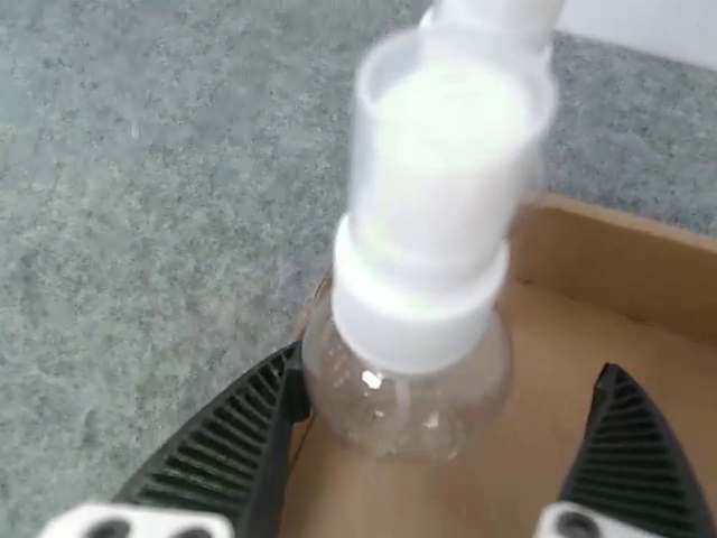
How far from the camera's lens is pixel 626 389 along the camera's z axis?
0.345 feet

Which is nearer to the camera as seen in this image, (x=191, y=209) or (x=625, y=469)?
(x=625, y=469)

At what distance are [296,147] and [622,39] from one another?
202 mm

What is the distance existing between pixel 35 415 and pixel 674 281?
0.283 meters

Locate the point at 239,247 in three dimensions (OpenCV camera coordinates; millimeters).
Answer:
(-59, -10, 265)

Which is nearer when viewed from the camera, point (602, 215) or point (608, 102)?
point (602, 215)

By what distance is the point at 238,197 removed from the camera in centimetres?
27.7

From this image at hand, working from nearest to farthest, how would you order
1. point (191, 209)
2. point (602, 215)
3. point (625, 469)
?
point (625, 469) < point (602, 215) < point (191, 209)

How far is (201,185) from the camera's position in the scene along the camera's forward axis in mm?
283

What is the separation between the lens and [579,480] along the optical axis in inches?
3.23

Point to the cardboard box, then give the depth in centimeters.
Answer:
[627,269], 20.3 centimeters

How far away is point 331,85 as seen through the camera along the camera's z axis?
304 millimetres

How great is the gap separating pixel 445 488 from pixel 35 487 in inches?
6.99

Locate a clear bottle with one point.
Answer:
[403,404]

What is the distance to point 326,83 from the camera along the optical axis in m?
0.305

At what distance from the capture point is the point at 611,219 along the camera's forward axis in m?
0.189

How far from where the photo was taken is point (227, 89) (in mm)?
311

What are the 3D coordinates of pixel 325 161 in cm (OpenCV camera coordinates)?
(-1.5, -5.8, 28.1)

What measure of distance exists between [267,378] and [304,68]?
247 millimetres
